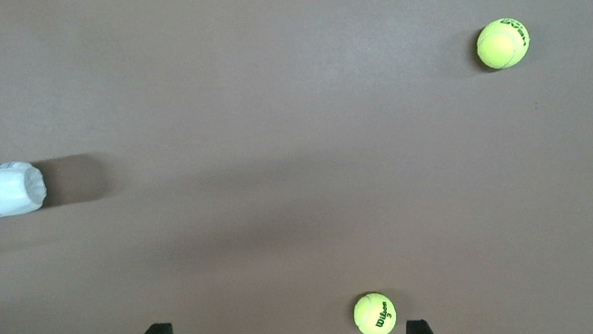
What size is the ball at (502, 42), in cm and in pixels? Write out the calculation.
Physical size ≈ 6.5 cm
Opposite edges: (486, 26), (520, 60)
Size in pixels = √((520 − 486)² + (60 − 26)²) = 48 px
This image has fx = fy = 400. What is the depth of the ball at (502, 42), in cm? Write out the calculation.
Depth = focal length × physical size / size in pixels = 400 × 6.5 / 48 = 54.2 cm
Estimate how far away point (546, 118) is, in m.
0.598
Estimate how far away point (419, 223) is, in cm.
63.7
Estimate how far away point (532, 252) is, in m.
0.644
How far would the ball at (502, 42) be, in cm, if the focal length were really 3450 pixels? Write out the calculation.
Depth = focal length × physical size / size in pixels = 3450 × 6.5 / 48 = 467.2 cm
